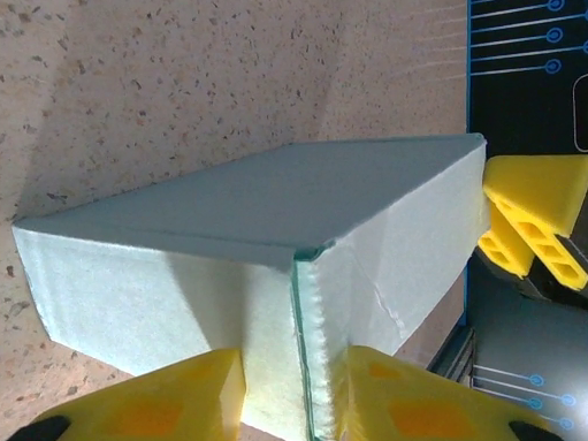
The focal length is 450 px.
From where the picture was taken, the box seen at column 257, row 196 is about 13.1 cm away.
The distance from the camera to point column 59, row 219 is 13.2 cm.
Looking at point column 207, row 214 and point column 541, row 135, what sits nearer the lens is point column 207, row 214.
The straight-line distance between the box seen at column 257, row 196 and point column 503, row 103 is 56.3 cm.
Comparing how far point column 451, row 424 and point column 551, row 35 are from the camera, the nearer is point column 451, row 424.
